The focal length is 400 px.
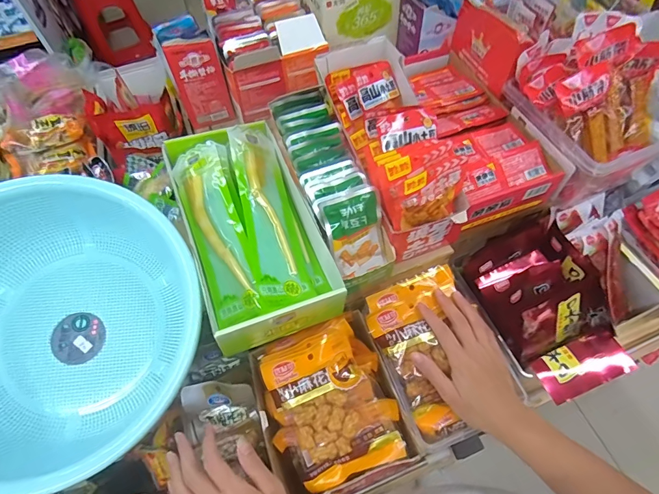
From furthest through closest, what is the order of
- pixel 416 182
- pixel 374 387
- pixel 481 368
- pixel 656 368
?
pixel 656 368 > pixel 374 387 > pixel 481 368 > pixel 416 182

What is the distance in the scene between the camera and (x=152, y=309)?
519 mm

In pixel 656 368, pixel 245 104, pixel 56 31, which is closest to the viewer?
pixel 245 104

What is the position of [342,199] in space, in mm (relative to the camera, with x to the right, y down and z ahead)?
(15, -54, 450)

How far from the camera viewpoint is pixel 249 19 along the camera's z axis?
0.610 meters

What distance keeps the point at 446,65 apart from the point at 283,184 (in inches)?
14.26

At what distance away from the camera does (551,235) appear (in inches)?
21.98

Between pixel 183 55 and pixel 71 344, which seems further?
pixel 183 55

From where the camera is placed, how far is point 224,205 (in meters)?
0.501

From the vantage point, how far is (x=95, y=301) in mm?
515

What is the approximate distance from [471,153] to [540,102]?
10.0cm

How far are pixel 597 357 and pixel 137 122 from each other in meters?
0.759

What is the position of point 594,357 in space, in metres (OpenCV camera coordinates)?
(0.334, 0.140, 0.498)

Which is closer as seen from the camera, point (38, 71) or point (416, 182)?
point (416, 182)

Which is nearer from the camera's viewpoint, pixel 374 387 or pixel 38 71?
pixel 374 387

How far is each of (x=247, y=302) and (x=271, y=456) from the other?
18.6cm

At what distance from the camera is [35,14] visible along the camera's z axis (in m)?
1.707

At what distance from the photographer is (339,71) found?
1.765ft

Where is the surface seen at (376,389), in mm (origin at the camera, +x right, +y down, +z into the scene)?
(61, 185, 512)

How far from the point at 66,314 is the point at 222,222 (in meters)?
0.236

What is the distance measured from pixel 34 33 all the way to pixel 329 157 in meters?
1.964

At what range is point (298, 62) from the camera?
569 mm

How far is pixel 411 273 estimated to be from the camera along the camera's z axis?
538 mm
